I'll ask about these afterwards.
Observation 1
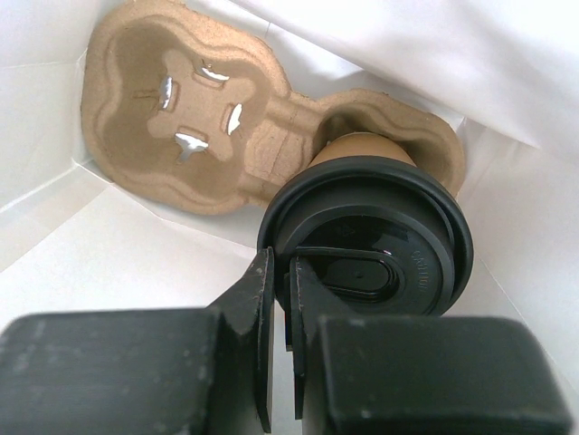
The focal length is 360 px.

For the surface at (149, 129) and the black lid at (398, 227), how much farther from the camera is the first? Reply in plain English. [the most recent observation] Looks like 6.8 cm.
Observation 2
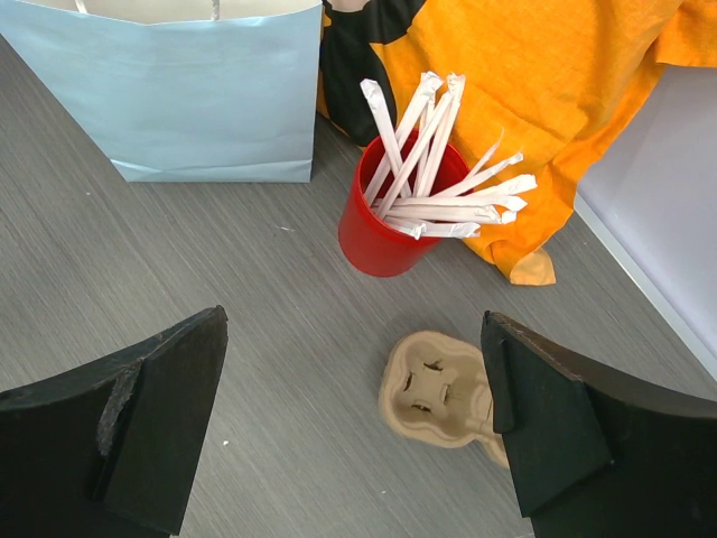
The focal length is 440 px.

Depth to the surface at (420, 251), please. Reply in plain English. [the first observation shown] The surface at (420, 251) sits about 13.5 cm away.
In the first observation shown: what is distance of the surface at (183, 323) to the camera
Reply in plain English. I'd say 3.5 cm.
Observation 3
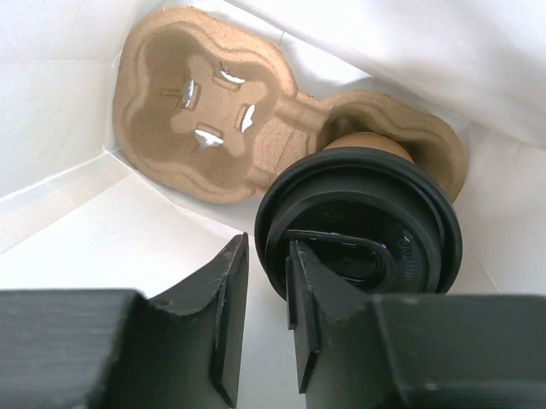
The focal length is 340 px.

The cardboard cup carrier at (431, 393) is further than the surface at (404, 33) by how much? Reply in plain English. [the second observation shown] The cardboard cup carrier at (431, 393) sits 6.5 cm further back.
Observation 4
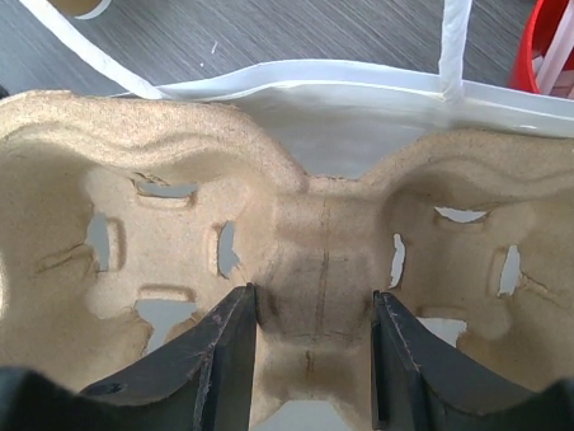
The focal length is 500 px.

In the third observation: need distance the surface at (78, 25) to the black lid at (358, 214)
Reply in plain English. About 15.3 cm, straight-line.
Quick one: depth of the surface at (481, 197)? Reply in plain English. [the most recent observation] About 14.8 cm from the camera.
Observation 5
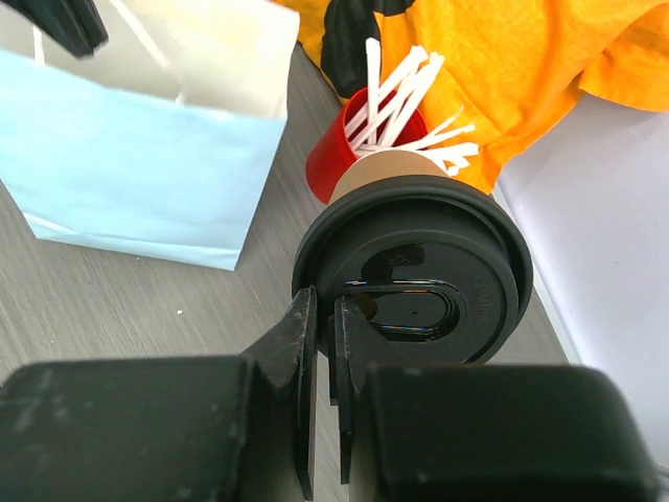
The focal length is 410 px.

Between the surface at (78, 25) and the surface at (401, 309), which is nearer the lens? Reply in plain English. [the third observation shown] That would be the surface at (401, 309).
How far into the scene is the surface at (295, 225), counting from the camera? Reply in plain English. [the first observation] I'd say 13.4 cm.
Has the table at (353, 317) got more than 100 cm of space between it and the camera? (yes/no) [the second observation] No.
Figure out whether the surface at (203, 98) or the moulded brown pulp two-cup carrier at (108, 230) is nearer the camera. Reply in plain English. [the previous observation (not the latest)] I'd say the surface at (203, 98).
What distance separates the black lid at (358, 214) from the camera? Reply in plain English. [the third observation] Maybe 13.5 cm.
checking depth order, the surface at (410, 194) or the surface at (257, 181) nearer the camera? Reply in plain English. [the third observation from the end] Looks like the surface at (410, 194).
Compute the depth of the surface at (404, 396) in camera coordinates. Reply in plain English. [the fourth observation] Roughly 8.5 cm.
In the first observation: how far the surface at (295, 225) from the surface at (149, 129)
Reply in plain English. Around 11.8 cm.
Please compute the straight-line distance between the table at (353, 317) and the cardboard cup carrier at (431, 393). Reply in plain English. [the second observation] That's roughly 11.9 cm.
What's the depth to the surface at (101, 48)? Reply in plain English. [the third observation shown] The surface at (101, 48) sits about 17.4 cm away.
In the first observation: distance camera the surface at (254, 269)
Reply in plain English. Somewhere near 11.8 cm.
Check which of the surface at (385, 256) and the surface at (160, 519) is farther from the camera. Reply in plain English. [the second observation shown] The surface at (385, 256) is farther.
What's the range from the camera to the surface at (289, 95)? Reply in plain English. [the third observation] Close to 19.2 cm.
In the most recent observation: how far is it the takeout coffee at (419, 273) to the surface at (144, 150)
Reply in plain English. The distance is about 23.2 cm.
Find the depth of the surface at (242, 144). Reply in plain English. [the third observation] Looks like 21.9 cm.
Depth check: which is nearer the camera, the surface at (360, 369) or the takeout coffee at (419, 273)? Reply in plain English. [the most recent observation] The surface at (360, 369) is in front.
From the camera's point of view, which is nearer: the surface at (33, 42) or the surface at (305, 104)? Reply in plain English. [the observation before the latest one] Looks like the surface at (305, 104).
